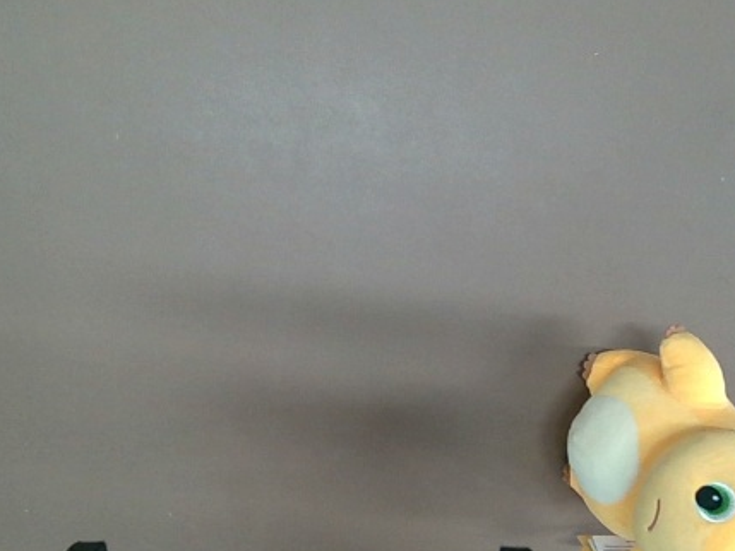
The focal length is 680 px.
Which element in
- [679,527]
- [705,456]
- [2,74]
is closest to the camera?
[705,456]

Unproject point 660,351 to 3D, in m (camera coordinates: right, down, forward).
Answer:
(0.235, 0.062, 0.547)

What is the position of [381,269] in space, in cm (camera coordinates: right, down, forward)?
(1.1, -0.4, 56.1)

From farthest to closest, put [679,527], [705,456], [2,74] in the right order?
1. [2,74]
2. [679,527]
3. [705,456]

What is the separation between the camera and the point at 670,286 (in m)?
0.56

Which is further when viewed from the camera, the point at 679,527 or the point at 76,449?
the point at 76,449

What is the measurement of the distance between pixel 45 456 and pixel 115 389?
0.09m

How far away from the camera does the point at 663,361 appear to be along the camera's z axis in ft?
1.66

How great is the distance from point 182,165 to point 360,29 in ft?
0.57

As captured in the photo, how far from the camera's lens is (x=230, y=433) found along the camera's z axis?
0.58 meters

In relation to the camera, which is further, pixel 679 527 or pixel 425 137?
pixel 425 137

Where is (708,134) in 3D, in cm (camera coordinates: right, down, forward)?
(26.9, -11.1, 55.0)

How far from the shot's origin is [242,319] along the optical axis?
0.57 meters

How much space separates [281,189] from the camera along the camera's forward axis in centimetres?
55.0

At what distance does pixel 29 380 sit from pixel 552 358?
44.4 centimetres

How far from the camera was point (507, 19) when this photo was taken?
0.54 m

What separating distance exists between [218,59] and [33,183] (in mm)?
178

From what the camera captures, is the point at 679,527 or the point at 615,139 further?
the point at 615,139

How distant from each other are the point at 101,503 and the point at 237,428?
0.14 m

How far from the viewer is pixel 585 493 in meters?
0.57

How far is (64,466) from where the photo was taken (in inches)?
23.05

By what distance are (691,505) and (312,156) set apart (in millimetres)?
376

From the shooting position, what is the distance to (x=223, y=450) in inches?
23.03
